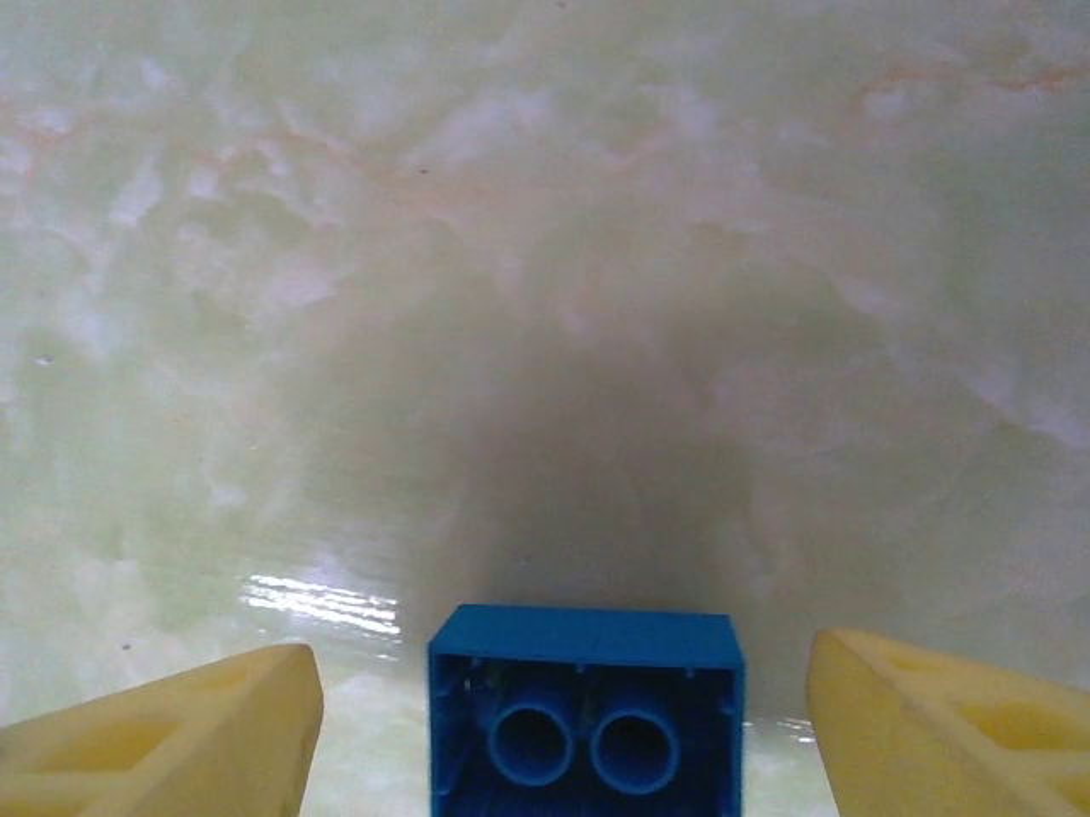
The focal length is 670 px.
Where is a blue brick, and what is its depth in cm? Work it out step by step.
Position in the image: (588, 715)
Edge pixels: (430, 710), (743, 710)
Apparent span = 743 - 430 = 313 px
Physical span ~ 4.7 cm
Distance from the camera = focal length * physical span / apparent span = 670 * 4.7 / 313 = 10.1 cm
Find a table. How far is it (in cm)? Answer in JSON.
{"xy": [545, 256], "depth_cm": 12.0}
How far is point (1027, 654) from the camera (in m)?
0.11
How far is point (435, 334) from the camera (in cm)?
12.3
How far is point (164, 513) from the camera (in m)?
0.13
